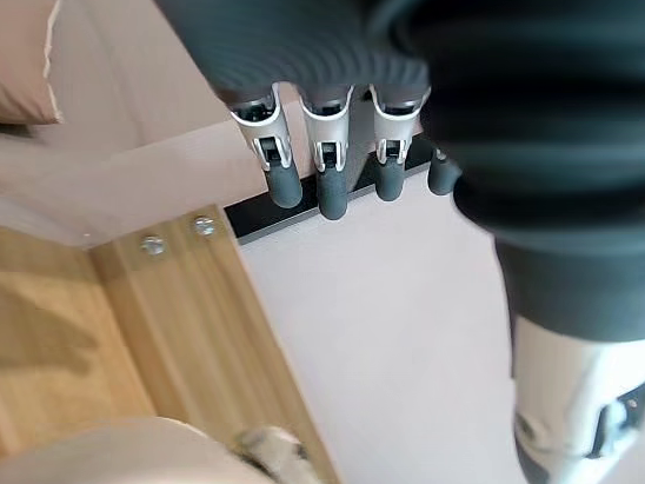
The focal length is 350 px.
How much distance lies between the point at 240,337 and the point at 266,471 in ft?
0.385

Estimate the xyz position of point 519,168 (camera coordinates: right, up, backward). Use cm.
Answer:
(2.9, 1.1, -5.1)

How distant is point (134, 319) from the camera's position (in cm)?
17.5

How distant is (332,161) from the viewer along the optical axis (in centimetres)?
15.4

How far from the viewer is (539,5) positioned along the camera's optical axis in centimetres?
4.2

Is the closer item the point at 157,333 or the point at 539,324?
the point at 539,324

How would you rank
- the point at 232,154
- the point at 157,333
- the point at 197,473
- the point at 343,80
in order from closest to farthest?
the point at 197,473 → the point at 343,80 → the point at 157,333 → the point at 232,154

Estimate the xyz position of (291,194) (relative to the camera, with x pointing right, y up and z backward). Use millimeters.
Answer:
(-13, 21, -164)

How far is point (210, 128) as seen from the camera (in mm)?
228

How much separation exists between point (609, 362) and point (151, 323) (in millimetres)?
179

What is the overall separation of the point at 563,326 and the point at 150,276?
0.580 ft

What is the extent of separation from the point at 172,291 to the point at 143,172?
72 mm

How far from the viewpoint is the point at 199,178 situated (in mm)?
209

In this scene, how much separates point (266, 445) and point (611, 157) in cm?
8.0

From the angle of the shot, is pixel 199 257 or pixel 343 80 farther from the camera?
pixel 199 257

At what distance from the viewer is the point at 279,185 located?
0.513ft

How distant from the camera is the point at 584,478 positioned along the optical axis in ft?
0.251

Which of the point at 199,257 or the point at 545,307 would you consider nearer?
the point at 545,307

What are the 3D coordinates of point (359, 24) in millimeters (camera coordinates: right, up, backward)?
(7, 37, -63)

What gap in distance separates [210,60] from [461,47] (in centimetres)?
5.0

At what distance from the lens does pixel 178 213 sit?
0.635 ft

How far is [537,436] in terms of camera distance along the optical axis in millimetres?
77

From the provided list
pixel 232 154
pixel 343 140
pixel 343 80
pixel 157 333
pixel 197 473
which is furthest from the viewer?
pixel 232 154
